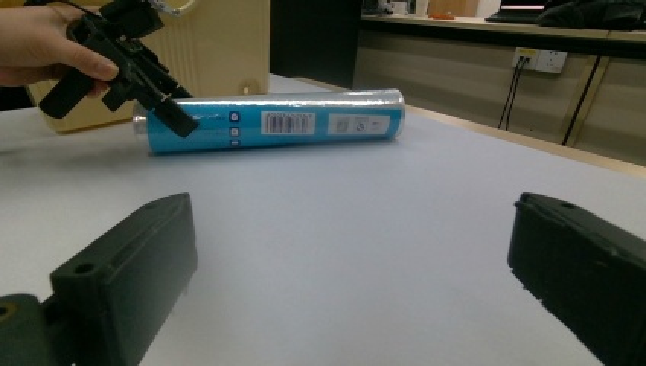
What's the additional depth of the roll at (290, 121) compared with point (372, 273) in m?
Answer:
approximately 0.158 m
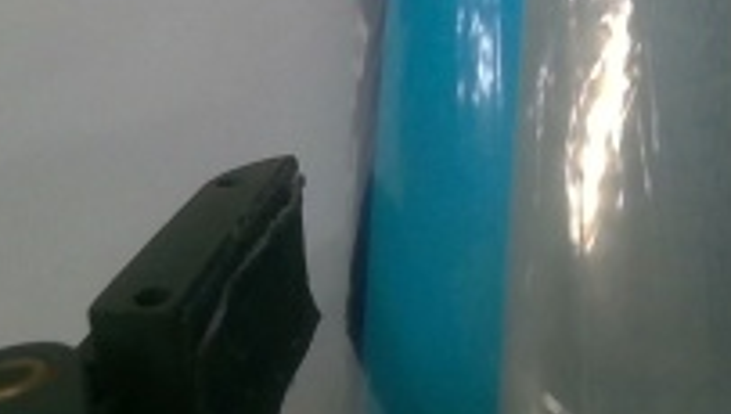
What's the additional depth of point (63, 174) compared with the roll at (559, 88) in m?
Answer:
approximately 0.067 m
